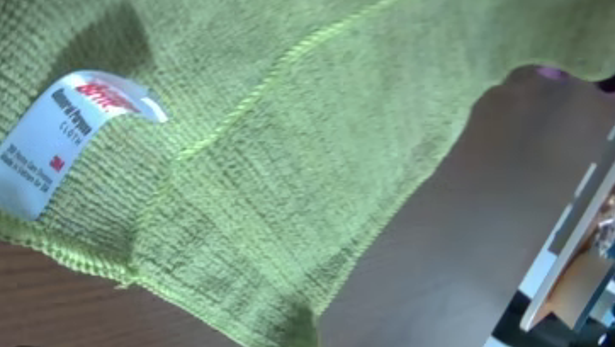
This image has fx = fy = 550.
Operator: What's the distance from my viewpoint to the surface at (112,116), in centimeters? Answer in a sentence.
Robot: Seen from the camera, the surface at (112,116) lies at a depth of 11.8 centimeters.
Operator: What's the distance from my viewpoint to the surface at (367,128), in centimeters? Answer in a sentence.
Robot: Seen from the camera, the surface at (367,128) lies at a depth of 23.6 centimeters.
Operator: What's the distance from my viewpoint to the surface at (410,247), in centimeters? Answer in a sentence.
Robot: Seen from the camera, the surface at (410,247) lies at a depth of 36.5 centimeters.
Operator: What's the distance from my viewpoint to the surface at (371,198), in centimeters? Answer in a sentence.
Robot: Seen from the camera, the surface at (371,198) lies at a depth of 27.1 centimeters.
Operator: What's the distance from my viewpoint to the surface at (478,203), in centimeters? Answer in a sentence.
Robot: Seen from the camera, the surface at (478,203) lies at a depth of 43.7 centimeters.
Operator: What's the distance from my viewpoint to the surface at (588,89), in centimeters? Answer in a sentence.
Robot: Seen from the camera, the surface at (588,89) lies at a depth of 53.8 centimeters.
